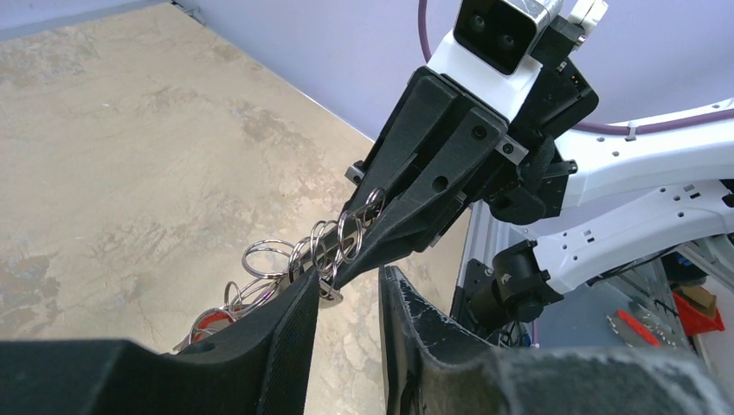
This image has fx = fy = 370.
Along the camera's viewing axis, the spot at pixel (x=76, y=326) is 33.3 cm out.
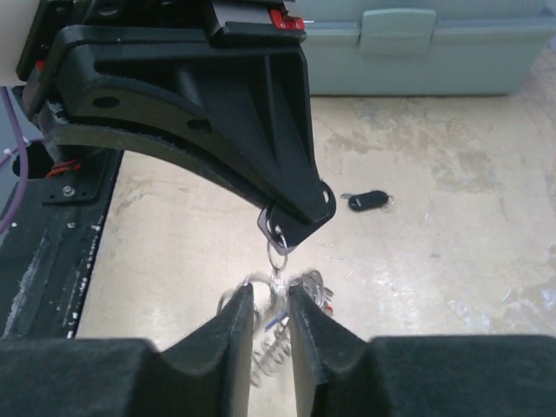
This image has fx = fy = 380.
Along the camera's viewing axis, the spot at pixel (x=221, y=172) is 16.0 cm out.
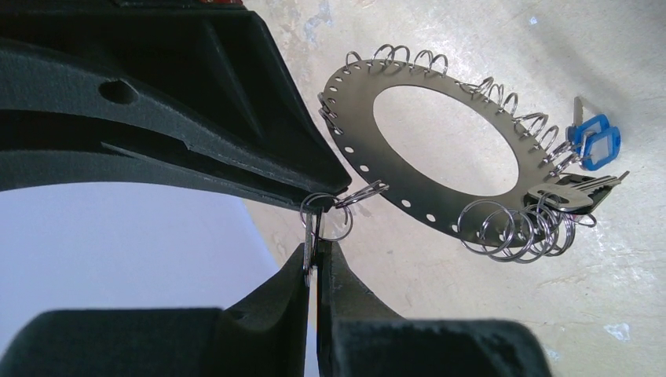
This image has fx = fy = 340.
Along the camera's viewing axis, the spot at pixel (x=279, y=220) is 63.8 cm out.
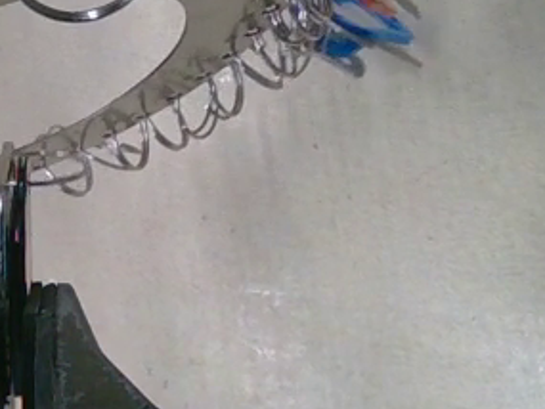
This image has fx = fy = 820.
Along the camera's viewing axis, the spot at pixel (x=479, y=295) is 27.4 cm out.
